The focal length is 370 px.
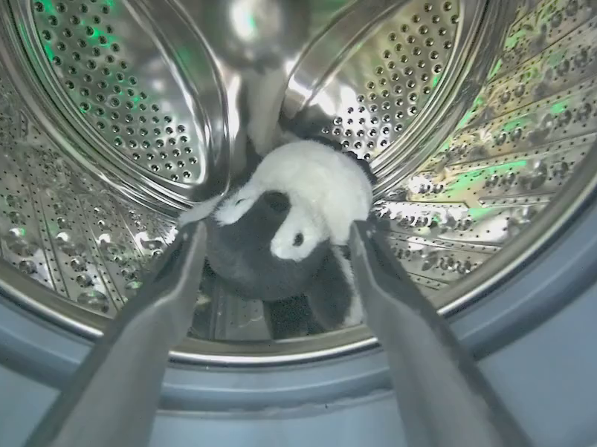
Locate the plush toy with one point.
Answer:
(302, 197)

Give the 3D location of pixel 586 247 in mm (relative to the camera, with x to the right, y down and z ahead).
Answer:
(122, 10, 156)

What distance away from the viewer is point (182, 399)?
19.3cm

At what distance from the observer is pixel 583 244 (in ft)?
0.516

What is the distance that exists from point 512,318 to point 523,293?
13 millimetres

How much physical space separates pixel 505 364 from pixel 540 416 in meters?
0.023

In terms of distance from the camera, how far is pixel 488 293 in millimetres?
184

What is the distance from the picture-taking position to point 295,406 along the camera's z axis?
0.197m

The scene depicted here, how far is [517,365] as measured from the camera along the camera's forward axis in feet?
0.526

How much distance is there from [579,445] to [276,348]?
143 mm

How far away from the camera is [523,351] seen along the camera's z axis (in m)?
0.161

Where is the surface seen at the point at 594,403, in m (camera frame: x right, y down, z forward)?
(0.108, 0.066, 0.135)

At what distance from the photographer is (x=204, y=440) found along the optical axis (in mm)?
177

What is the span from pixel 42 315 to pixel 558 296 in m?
0.244

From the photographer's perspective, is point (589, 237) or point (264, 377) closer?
point (589, 237)

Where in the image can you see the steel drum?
[110,79]

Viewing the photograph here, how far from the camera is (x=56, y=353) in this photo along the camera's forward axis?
0.171m
